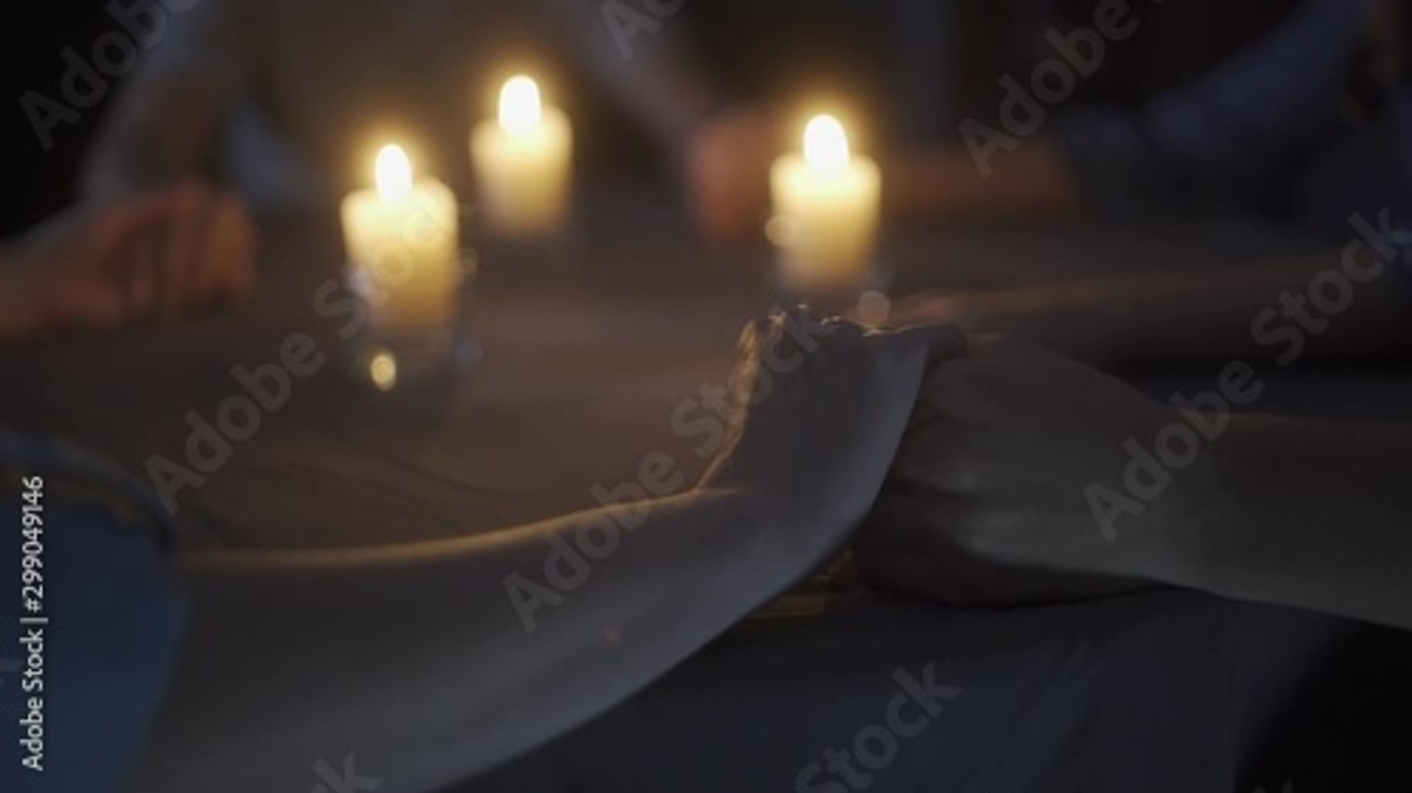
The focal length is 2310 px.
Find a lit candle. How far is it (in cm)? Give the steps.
Location: (405, 244)
Edge pixels: (388, 148), (416, 325)
Size in pixels = sqrt((416 - 388)^2 + (325 - 148)^2) = 179 px
True size ≈ 8.8 cm
Depth = focal length * true size / size in pixels = 2310 * 8.8 / 179 = 113.6 cm
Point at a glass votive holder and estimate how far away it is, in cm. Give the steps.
Location: (413, 331)
Edge pixels: (351, 351), (470, 314)
Size in pixels = sqrt((470 - 351)^2 + (351 - 314)^2) = 125 px
True size ≈ 5.8 cm
Depth = focal length * true size / size in pixels = 2310 * 5.8 / 125 = 107.2 cm
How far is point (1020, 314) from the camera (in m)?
1.038
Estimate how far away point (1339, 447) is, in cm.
84.2
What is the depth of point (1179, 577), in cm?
81.0
